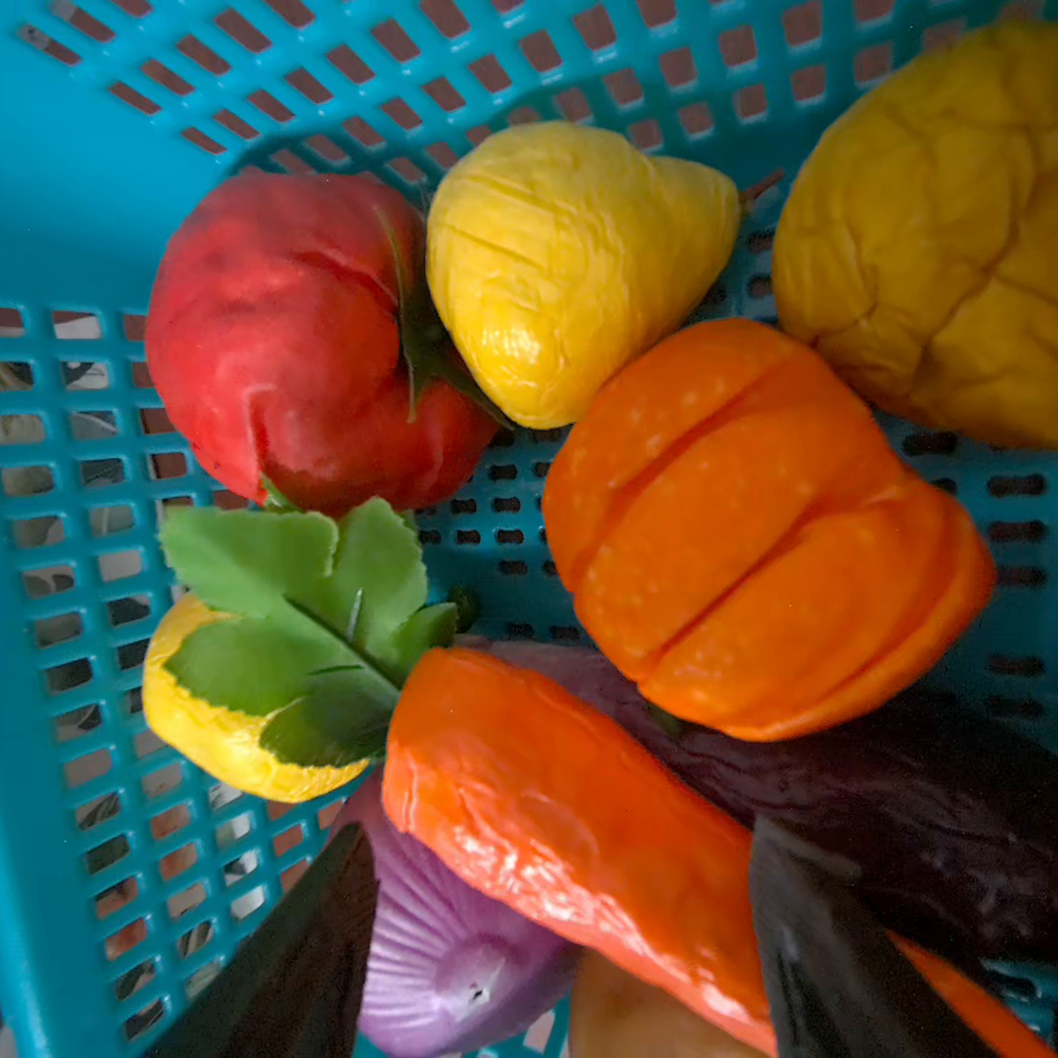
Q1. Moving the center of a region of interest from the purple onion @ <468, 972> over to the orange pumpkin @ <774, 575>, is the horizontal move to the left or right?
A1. right

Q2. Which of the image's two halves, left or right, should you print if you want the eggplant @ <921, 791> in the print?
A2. right

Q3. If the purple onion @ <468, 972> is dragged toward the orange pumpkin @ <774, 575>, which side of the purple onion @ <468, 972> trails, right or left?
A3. left

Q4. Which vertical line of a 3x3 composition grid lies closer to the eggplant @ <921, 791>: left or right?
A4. right

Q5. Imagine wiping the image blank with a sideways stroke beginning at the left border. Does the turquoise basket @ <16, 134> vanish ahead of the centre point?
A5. yes

